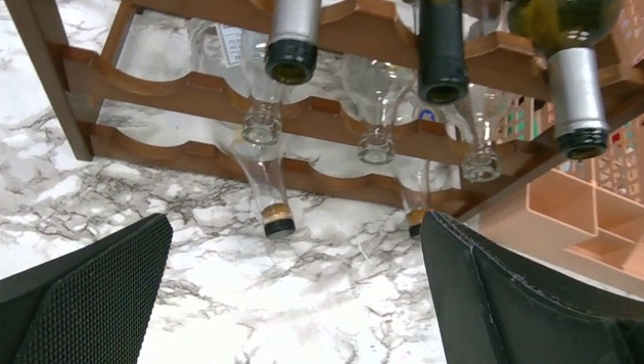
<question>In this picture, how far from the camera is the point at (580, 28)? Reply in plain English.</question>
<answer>The z-distance from the camera to the point at (580, 28) is 288 mm.</answer>
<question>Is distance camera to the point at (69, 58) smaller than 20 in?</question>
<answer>Yep.</answer>
